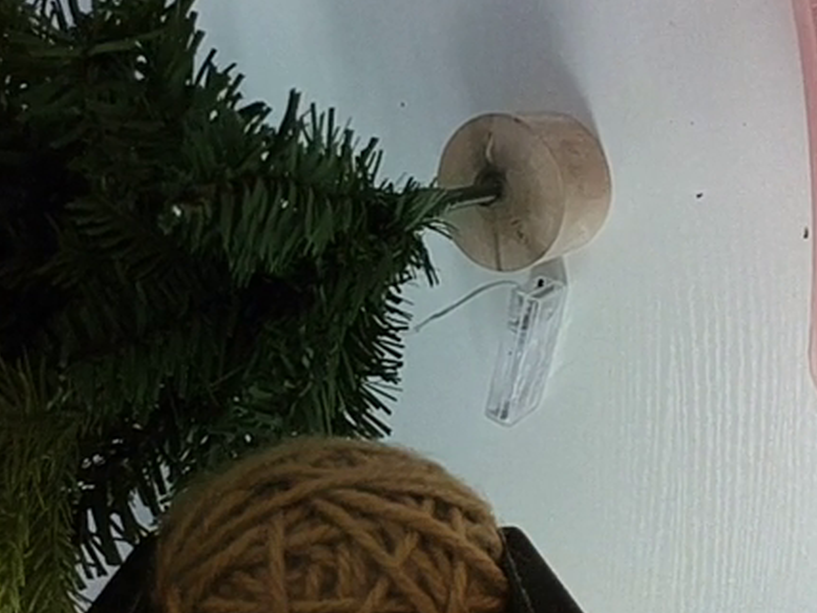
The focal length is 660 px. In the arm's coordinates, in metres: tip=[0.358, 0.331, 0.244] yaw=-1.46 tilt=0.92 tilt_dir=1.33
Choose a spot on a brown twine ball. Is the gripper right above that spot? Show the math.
Brown twine ball: at (335, 562)
Where the gripper would land: (763, 282)
Error right in the image ~ 0.016 m, ignoring height (the point only appears left of the landing spot because of the viewpoint)
Error up in the image ~ 0.017 m, ignoring height (the point only appears below the landing spot because of the viewpoint)
Image right, in the arm's axes = (cos(yaw), sin(yaw)) = (cos(-1.46), sin(-1.46)) = (0.111, -0.994)
Image up, in the arm's axes = (-sin(yaw), cos(yaw)) = (0.994, 0.111)
Move = error right * image right + error up * image up = 0.016 * (0.111, -0.994) + 0.017 * (0.994, 0.111) = (0.019, -0.014) m
Target = tip + move = (0.358, 0.331) + (0.019, -0.014) = (0.377, 0.317) m
Distance to move = sqrt(0.019**2 + (-0.014)**2) = 0.024 m
Lined up (within 0.02 m)? 0.024 >= 0.02, so no
